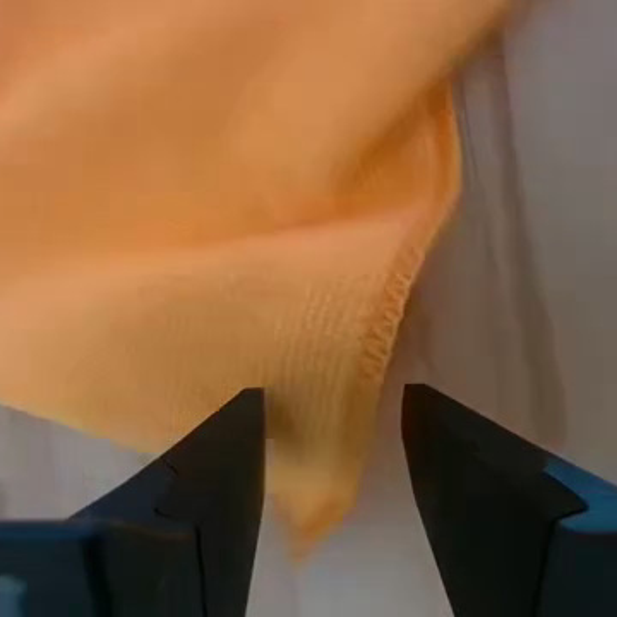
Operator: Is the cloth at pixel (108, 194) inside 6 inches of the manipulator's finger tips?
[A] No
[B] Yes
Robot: [B]
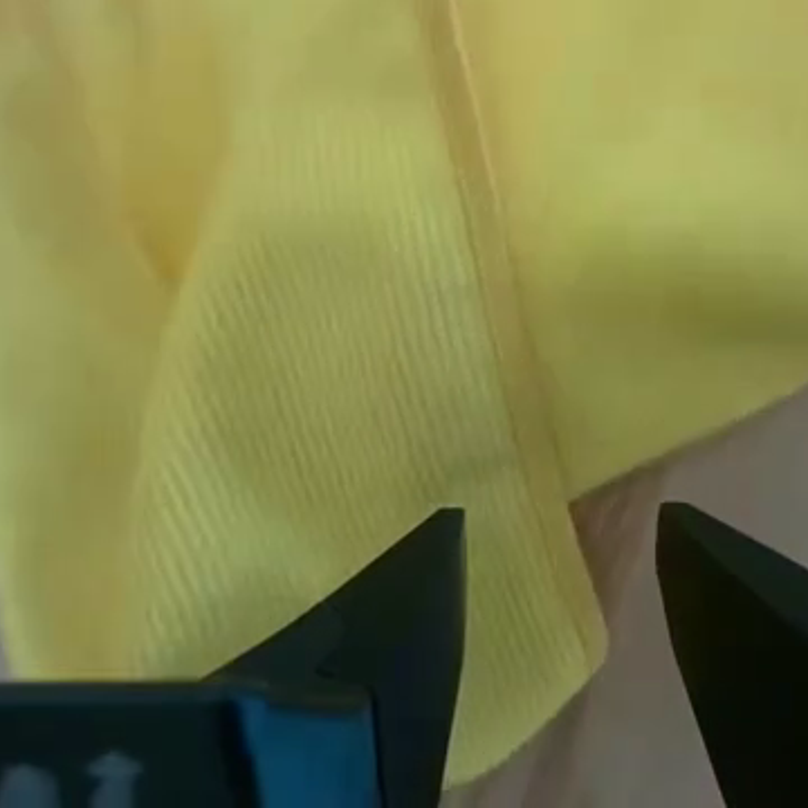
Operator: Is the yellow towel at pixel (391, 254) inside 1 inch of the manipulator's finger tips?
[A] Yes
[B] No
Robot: [B]
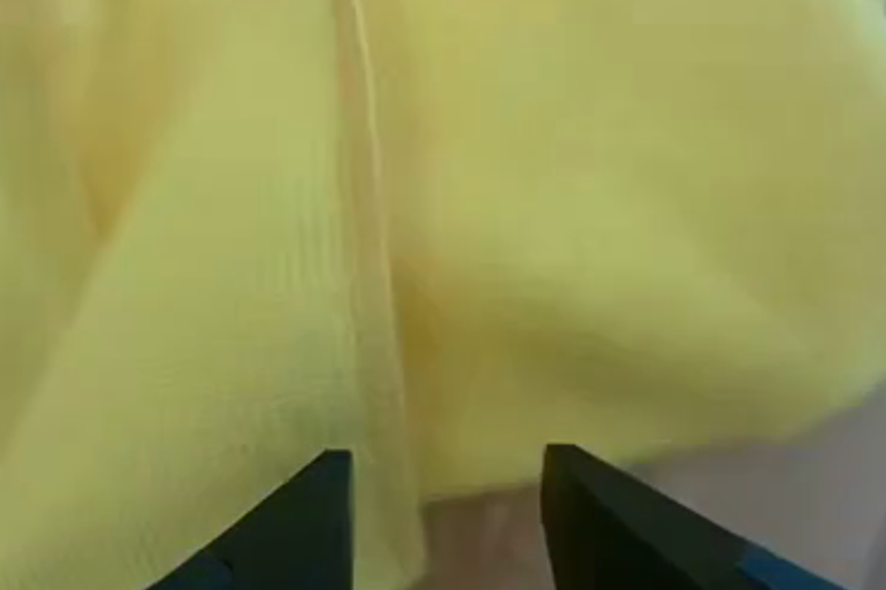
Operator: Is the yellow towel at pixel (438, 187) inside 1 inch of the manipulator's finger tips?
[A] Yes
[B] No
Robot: [B]
